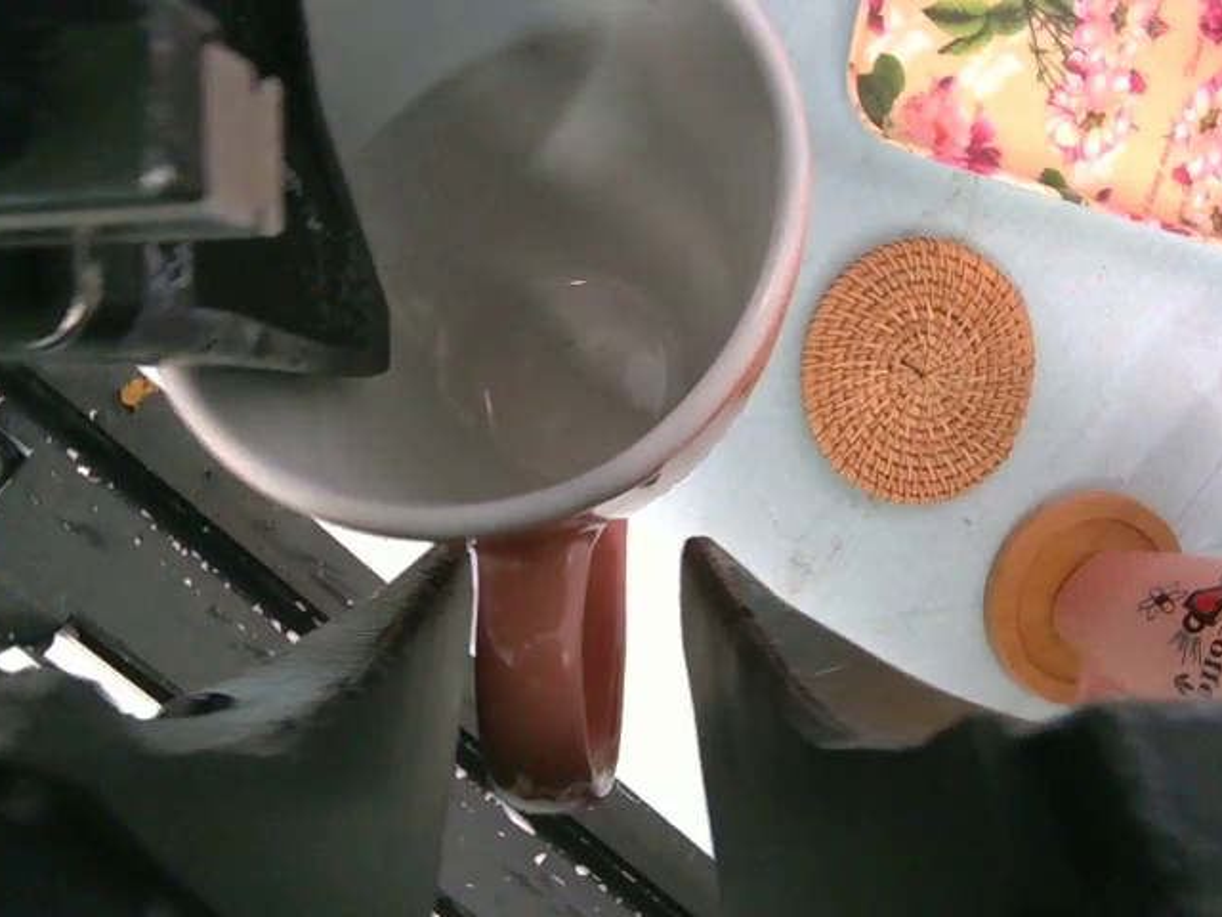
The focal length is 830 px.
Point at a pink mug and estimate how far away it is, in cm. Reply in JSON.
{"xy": [573, 134], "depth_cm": 13.5}
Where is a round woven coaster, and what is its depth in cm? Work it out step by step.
Location: (917, 358)
Endpoints: (918, 239), (918, 503)
Span in pixels = 503 - 239 = 264 px
Real span ≈ 10.0 cm
Distance = focal length * real span / span in pixels = 830 * 10.0 / 264 = 31.4 cm
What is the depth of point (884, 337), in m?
0.308
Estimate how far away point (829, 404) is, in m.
0.307
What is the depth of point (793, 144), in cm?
9.5
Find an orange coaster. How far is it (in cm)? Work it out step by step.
Location: (1091, 524)
Endpoints: (1006, 669), (1125, 498)
Span in pixels = sqrt((1125 - 1006)^2 + (669 - 498)^2) = 208 px
Real span ≈ 8.5 cm
Distance = focal length * real span / span in pixels = 830 * 8.5 / 208 = 33.9 cm
